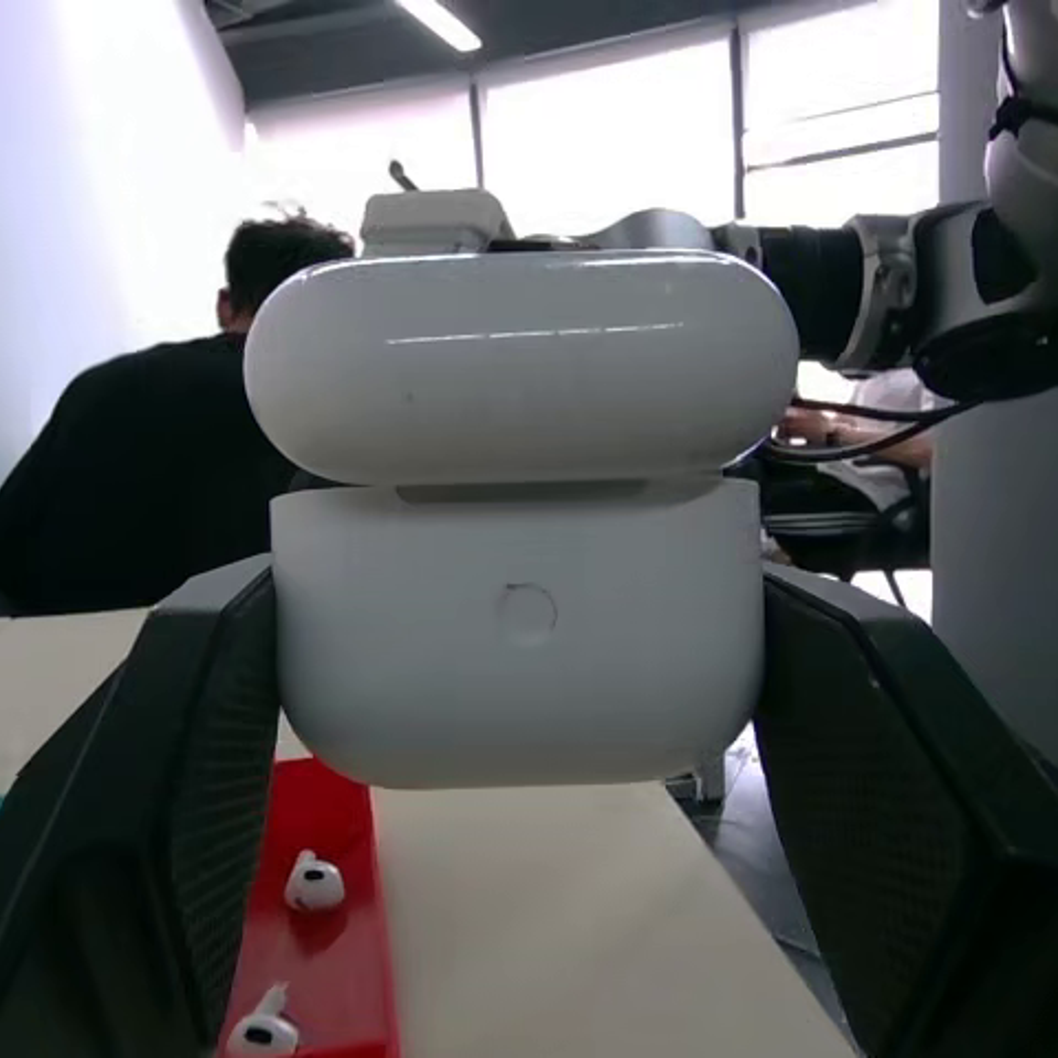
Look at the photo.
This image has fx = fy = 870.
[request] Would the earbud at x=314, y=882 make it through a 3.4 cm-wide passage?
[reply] Yes
